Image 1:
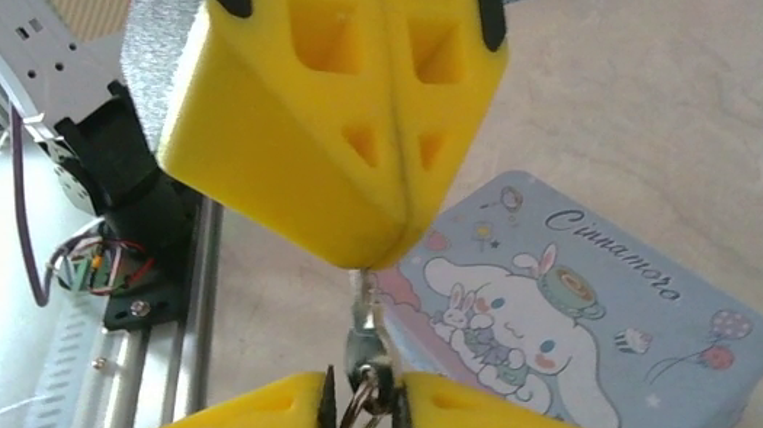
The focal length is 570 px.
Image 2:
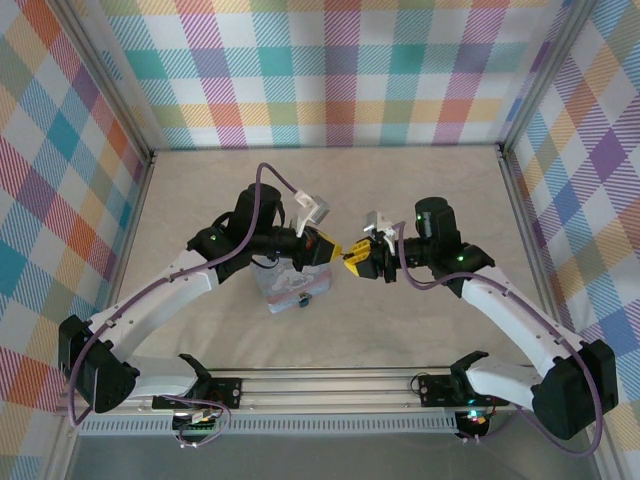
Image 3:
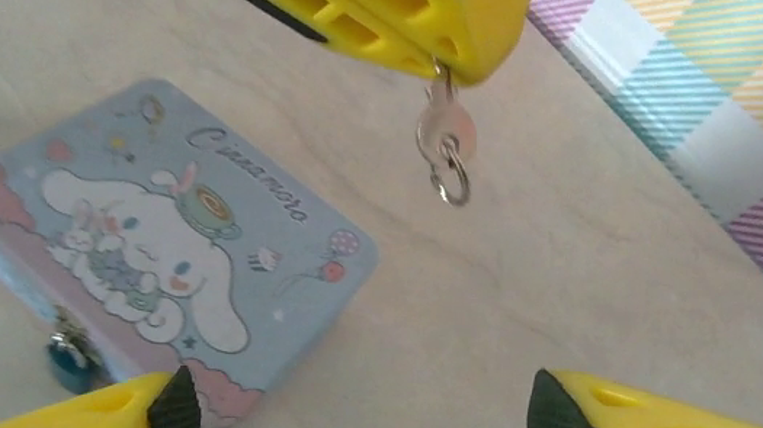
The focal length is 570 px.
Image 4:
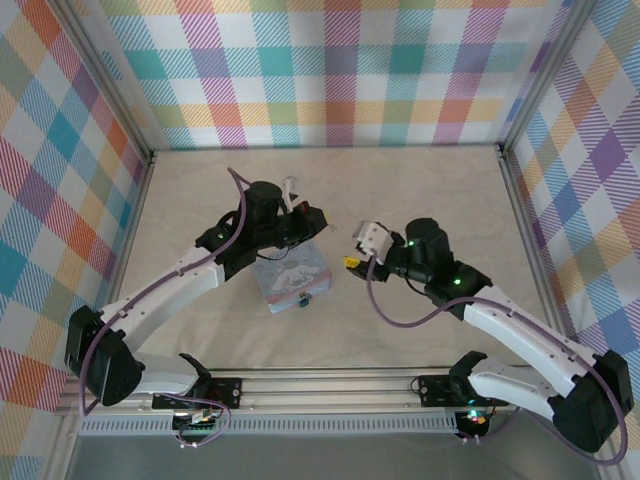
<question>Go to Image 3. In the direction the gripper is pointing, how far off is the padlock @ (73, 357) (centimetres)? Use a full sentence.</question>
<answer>Moving straight along its axis, the tool tip reaches the level of the padlock @ (73, 357) after 13.5 centimeters.</answer>
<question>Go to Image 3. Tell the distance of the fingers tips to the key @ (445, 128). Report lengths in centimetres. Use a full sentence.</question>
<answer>The separation between the fingertips and the key @ (445, 128) measures 5.5 centimeters.</answer>
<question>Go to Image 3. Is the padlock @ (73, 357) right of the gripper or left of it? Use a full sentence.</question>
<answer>For alignment with the padlock @ (73, 357), the direction of travel is left.</answer>
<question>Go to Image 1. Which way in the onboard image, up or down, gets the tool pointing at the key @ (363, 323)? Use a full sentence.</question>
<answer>Seen from the hand camera, aiming at the key @ (363, 323) calls for a shift up.</answer>
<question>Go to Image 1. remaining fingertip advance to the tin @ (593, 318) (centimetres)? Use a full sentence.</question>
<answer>The axial distance from the jaws to the tin @ (593, 318) is 15.8 centimeters.</answer>
